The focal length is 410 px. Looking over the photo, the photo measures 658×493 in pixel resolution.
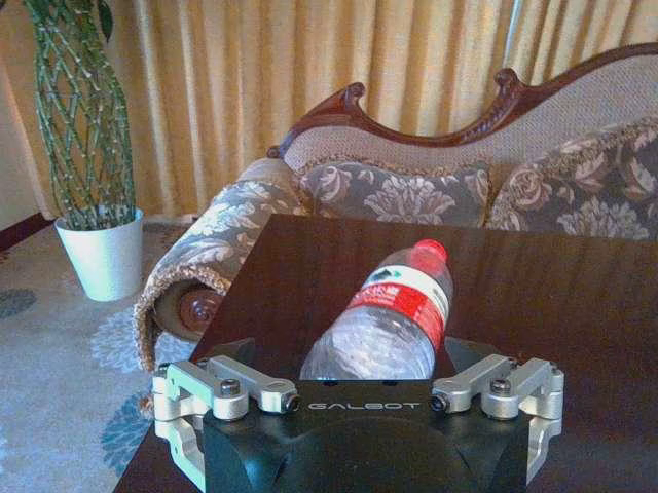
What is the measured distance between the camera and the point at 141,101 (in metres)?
2.089

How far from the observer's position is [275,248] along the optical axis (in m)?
0.450

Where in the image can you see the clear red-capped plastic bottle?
[386,324]

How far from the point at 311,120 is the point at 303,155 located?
154 mm

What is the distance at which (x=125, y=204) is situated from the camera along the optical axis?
170.0 cm

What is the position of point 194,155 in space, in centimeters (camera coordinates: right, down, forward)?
(-73.0, -51.8, 216.6)

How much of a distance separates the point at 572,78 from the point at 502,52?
1.662ft

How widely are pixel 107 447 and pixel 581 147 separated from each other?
174.7 centimetres

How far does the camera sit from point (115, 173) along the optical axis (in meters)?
1.605

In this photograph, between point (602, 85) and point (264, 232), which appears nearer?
point (264, 232)

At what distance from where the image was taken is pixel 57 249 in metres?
2.124

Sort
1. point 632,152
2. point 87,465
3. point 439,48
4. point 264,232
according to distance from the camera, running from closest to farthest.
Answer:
point 264,232
point 87,465
point 632,152
point 439,48

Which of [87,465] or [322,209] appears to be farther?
[322,209]

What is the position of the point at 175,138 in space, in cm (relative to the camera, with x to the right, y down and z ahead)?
(-83.8, -61.4, 217.1)

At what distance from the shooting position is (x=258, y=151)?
7.259ft

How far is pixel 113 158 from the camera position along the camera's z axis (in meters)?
1.581

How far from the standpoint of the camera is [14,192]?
2.157 metres

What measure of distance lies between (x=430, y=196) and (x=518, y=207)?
304 mm
